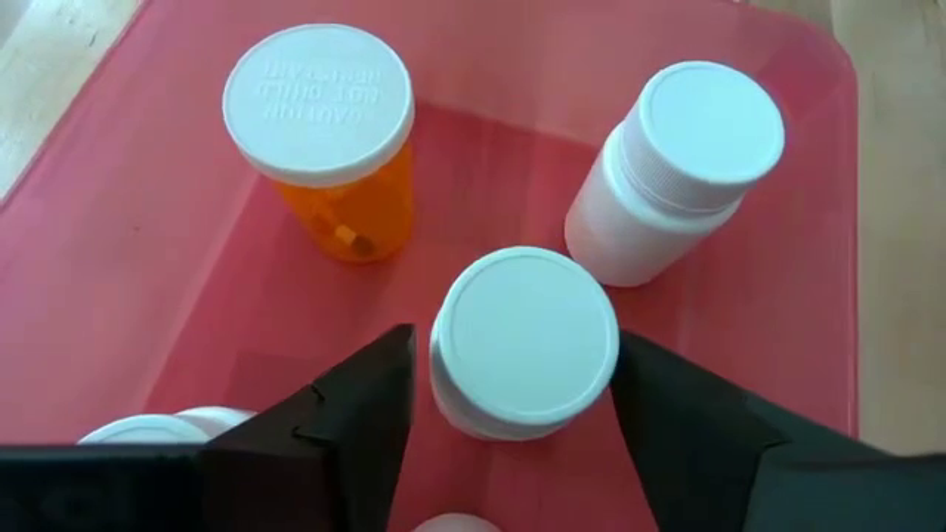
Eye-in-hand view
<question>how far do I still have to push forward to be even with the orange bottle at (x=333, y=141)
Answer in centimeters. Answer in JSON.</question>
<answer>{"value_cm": 1.6}</answer>
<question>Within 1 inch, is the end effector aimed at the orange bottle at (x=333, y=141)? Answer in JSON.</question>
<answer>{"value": false}</answer>
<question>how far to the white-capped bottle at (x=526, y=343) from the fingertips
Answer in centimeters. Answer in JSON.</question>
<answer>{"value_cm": 1.8}</answer>
